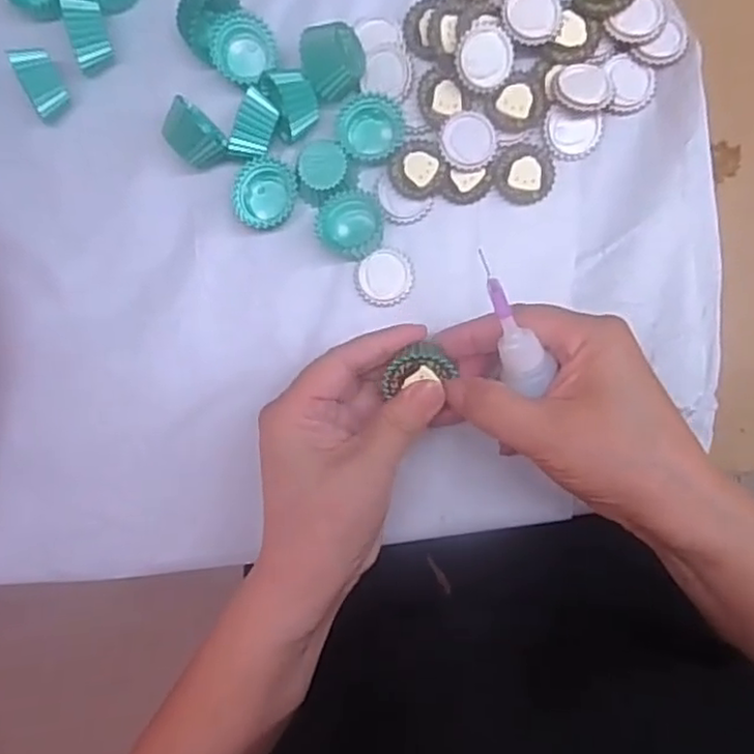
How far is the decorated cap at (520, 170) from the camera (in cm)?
33.6
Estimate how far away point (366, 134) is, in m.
0.334
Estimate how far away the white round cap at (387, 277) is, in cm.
34.5
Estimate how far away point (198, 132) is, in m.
0.331
